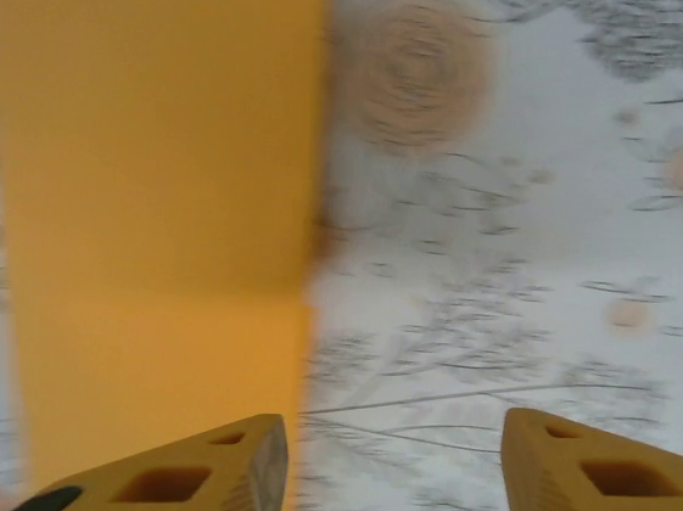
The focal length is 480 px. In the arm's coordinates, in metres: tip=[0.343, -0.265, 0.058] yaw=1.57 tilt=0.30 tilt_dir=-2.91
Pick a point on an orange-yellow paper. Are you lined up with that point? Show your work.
Orange-yellow paper: at (158, 208)
Going straight down, the gripper lands at: (406, 351)
Gap right in the image ≈ -0.070 m
Gap up in the image ≈ 0.043 m
Image right, in the arm's axes = (cos(yaw), sin(yaw)) = (cos(1.57), sin(1.57)) = (0.001, 1.000)
Image up, in the arm's axes = (-sin(yaw), cos(yaw)) = (-1.000, 0.001)
Move = gap right * image right + gap up * image up = -0.070 * (0.001, 1.000) + 0.043 * (-1.000, 0.001) = (-0.043, -0.070) m
New position = tip + move = (0.343, -0.265) + (-0.043, -0.070) = (0.300, -0.335) m
Distance to move = sqrt((-0.043)^2 + (-0.070)^2) = 0.082 m
Lined up (within 0.02 m)? 0.082 >= 0.02, so no
